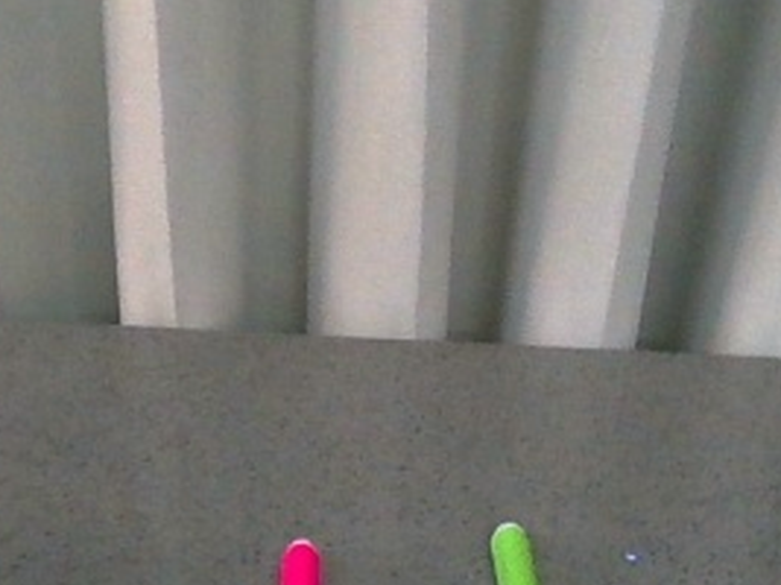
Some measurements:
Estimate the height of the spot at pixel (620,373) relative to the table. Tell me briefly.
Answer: Its height is 0.000 m.
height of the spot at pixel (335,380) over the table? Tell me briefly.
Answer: It's 0.000 m up.
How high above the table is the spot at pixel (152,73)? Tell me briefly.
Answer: Its height is 0.156 m.
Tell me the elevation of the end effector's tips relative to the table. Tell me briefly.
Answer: I'd estimate 0.263 m.
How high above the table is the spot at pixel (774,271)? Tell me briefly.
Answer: It's 0.057 m up.
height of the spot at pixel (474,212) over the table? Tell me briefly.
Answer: Its height is 0.072 m.
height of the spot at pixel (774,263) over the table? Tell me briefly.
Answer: It's 0.061 m up.
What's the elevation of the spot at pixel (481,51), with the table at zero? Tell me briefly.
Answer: It's 0.162 m up.
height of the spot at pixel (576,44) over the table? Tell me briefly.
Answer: It's 0.174 m up.
